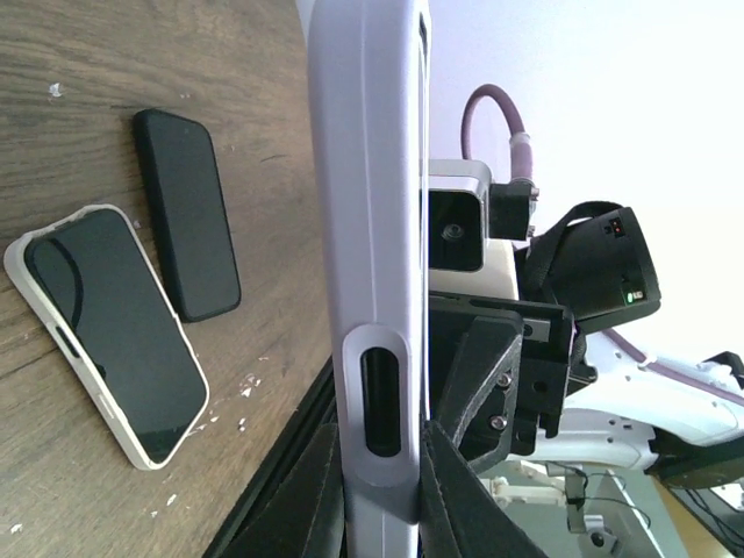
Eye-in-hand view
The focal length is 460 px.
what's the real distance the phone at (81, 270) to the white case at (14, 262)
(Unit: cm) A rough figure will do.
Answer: Best guess: 3 centimeters.
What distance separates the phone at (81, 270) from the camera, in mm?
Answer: Depth: 241 millimeters.
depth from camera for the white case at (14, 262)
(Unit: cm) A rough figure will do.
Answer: Close to 21 centimeters.
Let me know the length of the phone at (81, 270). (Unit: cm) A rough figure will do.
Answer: Roughly 15 centimeters at its longest.
